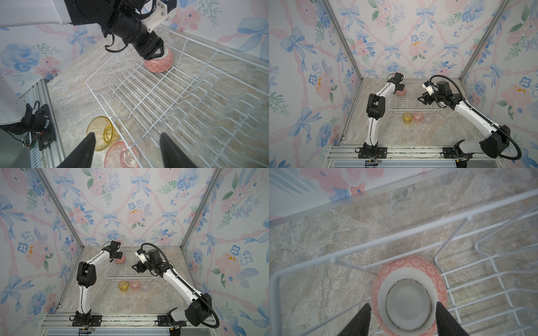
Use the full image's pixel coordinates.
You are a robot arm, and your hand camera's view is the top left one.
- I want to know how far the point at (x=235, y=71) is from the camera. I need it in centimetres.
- Roughly 31.8 cm.
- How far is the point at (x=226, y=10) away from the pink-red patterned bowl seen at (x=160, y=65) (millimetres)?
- Roughly 279 mm.
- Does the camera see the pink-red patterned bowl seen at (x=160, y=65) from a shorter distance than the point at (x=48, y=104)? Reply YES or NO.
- YES.
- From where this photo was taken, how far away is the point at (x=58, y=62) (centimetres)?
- Roughly 61.3 cm.
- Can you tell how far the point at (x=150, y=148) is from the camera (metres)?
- Roughly 0.289 m.
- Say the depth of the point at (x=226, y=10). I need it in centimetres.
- Roughly 32.2 cm.
